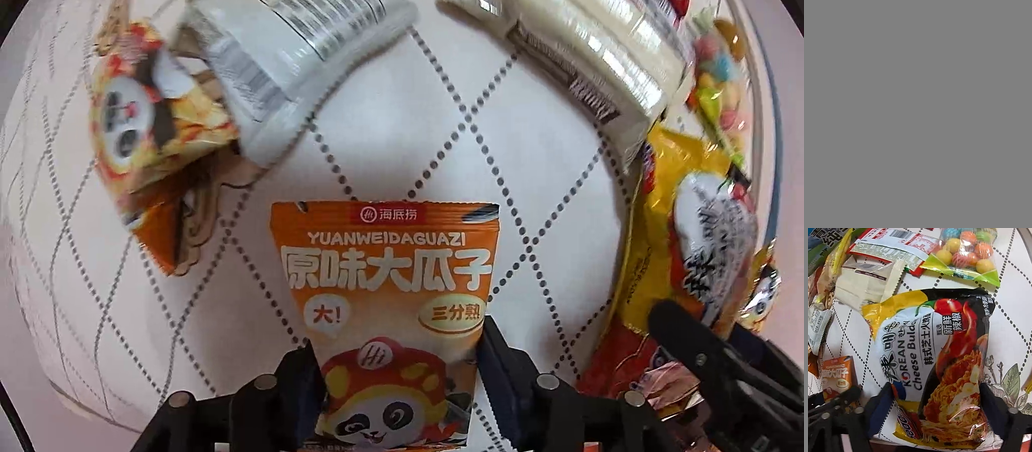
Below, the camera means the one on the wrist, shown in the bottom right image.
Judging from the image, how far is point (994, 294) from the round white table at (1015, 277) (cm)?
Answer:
Just about 3.8 cm.
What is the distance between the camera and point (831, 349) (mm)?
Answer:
It's about 151 mm away.
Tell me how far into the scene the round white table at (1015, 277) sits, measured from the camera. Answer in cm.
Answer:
Maybe 9.6 cm.
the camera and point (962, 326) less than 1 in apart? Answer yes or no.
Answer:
no
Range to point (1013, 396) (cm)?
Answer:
9.7 cm, roughly.
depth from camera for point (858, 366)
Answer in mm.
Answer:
That's 135 mm.
